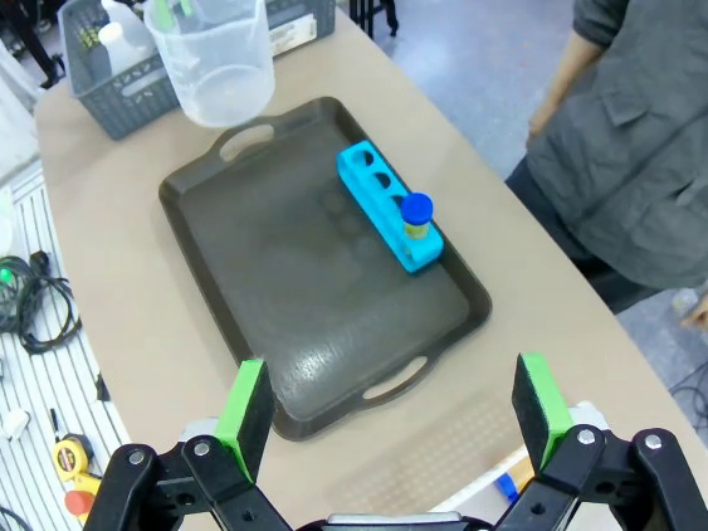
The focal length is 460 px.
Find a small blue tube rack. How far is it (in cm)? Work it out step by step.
Location: (379, 191)
Endpoints: (349, 147), (430, 262)
Apparent size = sqrt((430 - 349)**2 + (262 - 147)**2) = 141 px
Real size ~ 17.5 cm
Distance = focal length * real size / apparent size = 460 * 17.5 / 141 = 57.1 cm
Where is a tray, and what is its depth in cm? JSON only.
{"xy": [306, 291], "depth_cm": 54.1}
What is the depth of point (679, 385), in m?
1.323
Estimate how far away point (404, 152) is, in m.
0.631
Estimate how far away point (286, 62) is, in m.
0.703
